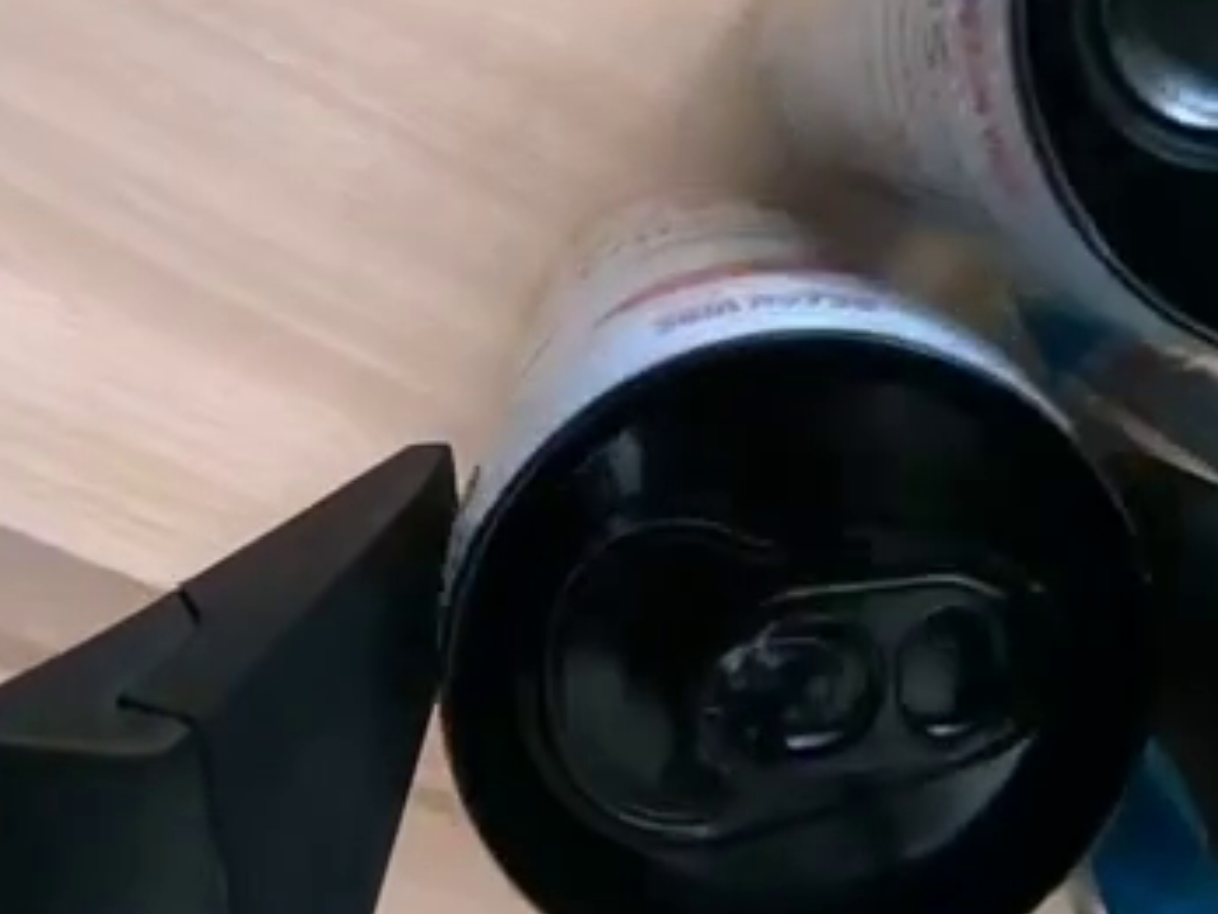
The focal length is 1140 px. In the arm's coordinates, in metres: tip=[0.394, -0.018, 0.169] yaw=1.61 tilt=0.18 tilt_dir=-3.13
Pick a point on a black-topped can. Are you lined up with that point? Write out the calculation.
Black-topped can: at (761, 667)
Going straight down, the gripper lands at: (806, 490)
Error right in the image: about -0.005 m
Error up in the image: about -0.005 m
Image right, in the arm's axes = (cos(yaw), sin(yaw)) = (cos(1.61), sin(1.61)) = (-0.039, 0.999)
Image up, in the arm's axes = (-sin(yaw), cos(yaw)) = (-0.999, -0.039)
Move = error right * image right + error up * image up = -0.005 * (-0.039, 0.999) + (-0.005) * (-0.999, -0.039) = (0.005, -0.005) m
Goal = tip + move = (0.394, -0.018) + (0.005, -0.005) = (0.399, -0.023) m
Distance to move = sqrt(0.005^2 + (-0.005)^2) = 0.007 m
Lined up (within 0.02 m)? 0.007 < 0.02, so yes
